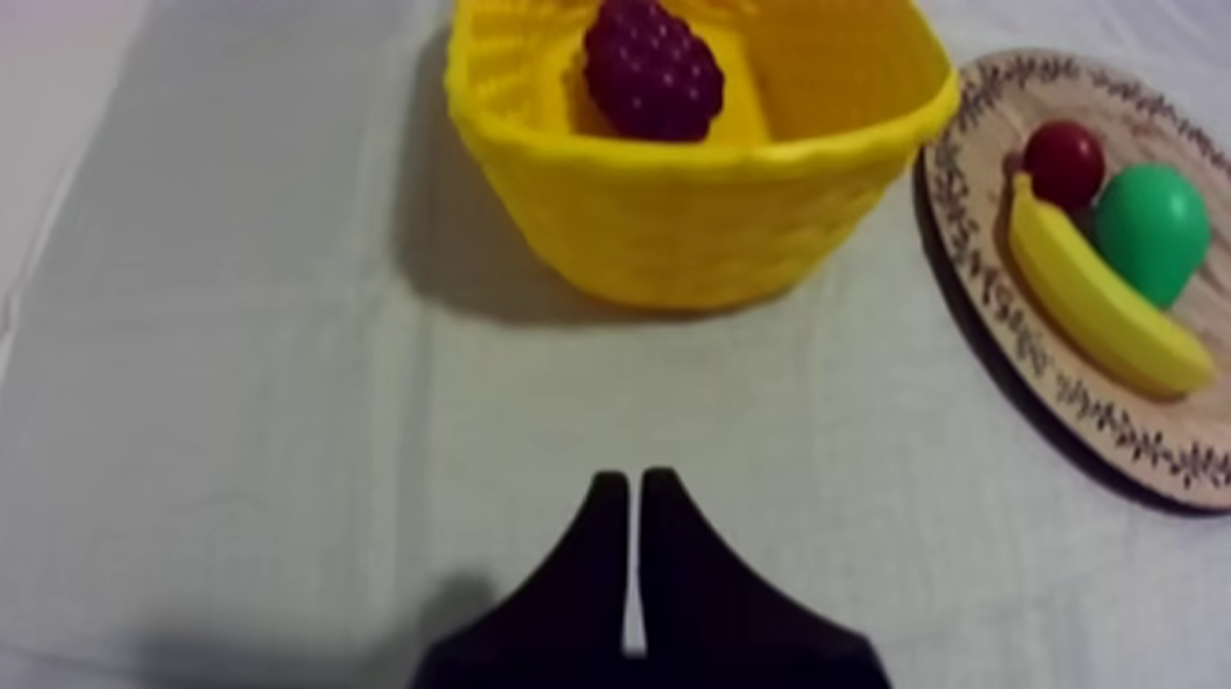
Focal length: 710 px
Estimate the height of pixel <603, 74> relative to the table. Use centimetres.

4.3 cm

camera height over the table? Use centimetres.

27.0 cm

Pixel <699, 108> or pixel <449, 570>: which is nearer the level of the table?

pixel <449, 570>

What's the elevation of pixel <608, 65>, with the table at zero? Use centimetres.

4.7 cm

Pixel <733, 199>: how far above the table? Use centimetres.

9.0 cm

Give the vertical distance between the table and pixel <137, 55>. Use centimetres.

0.0 cm

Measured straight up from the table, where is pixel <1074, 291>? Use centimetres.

3.1 cm

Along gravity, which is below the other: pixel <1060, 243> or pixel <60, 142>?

pixel <60, 142>

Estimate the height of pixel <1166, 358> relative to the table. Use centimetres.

3.2 cm

